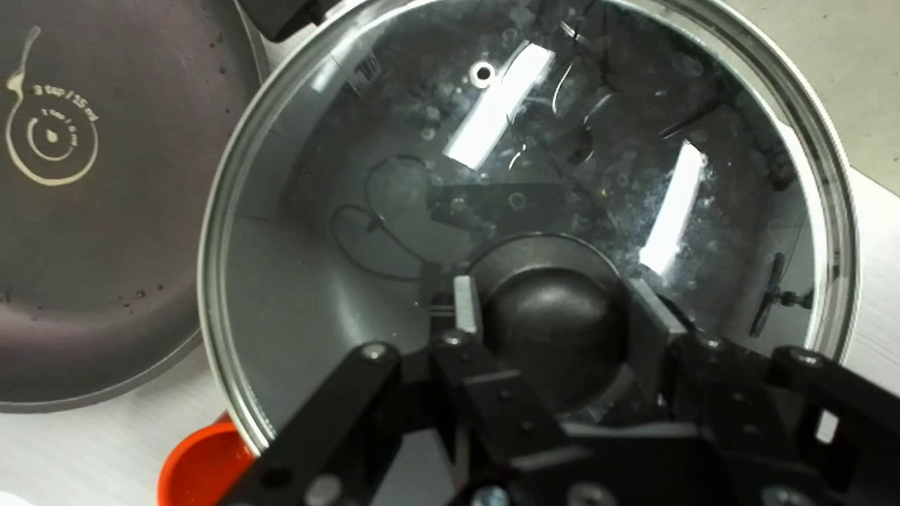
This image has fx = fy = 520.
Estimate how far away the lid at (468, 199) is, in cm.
19.8
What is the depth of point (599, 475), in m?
0.077
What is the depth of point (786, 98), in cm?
19.5
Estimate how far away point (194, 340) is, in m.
0.275
